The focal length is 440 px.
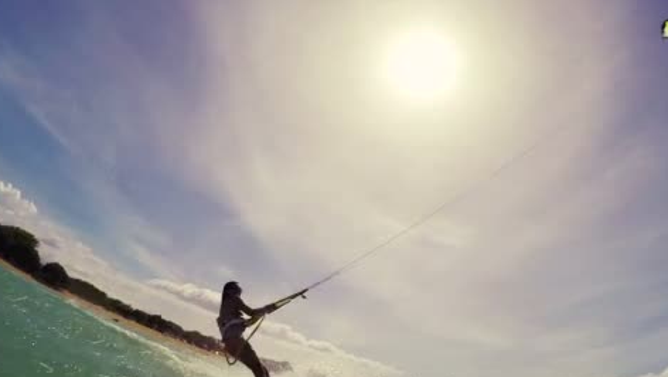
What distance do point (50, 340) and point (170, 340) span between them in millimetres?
48918

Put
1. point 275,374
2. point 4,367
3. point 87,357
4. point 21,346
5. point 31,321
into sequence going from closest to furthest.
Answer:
point 4,367, point 21,346, point 87,357, point 31,321, point 275,374

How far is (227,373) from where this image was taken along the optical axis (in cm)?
1694

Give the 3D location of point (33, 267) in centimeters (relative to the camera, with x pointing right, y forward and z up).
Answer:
(-2844, 4210, -737)

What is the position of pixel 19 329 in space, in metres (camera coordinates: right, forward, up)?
(-6.79, 9.65, -3.02)

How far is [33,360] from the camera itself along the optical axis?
7561mm

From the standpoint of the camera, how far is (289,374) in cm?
1614

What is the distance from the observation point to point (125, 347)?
586 inches

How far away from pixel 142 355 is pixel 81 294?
146ft

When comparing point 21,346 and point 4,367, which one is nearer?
point 4,367

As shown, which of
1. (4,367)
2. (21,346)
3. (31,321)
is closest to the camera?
(4,367)

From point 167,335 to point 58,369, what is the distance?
58689 millimetres

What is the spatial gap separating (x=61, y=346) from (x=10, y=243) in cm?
3939

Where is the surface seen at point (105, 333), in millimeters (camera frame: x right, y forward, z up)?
(-8719, 17024, -5507)

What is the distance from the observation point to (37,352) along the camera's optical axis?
832cm

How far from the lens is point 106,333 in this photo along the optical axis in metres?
17.3

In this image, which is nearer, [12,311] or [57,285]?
[12,311]

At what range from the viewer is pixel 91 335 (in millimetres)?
14509

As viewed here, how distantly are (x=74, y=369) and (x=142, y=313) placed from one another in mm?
60050

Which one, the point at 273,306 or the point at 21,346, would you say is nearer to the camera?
the point at 21,346

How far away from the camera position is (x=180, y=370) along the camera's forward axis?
13800 mm

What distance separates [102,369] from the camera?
30.3 feet

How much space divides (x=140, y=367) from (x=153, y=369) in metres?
0.73
